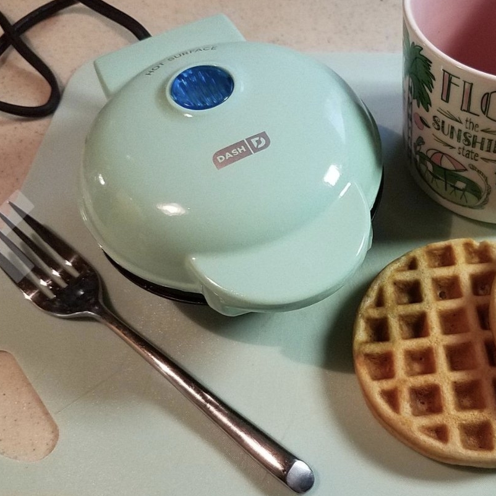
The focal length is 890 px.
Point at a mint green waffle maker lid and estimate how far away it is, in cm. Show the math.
Pixel: (230, 170)
Edges: (96, 69), (367, 248)
Apparent span = sqrt((367 - 96)^2 + (248 - 69)^2) = 325 px
Real span: about 11.9 cm
Distance from the camera = focal length * real span / apparent span = 890 * 11.9 / 325 = 32.6 cm
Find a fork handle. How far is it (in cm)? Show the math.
Pixel: (218, 409)
Edges: (96, 308), (310, 487)
Apparent span = sqrt((310 - 96)^2 + (487 - 308)^2) = 279 px
Real span: about 10.5 cm
Distance from the camera = focal length * real span / apparent span = 890 * 10.5 / 279 = 33.5 cm
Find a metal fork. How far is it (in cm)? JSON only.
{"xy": [86, 300], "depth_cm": 36.5}
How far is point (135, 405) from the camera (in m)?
0.34
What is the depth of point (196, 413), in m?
0.34
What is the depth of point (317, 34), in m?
0.48
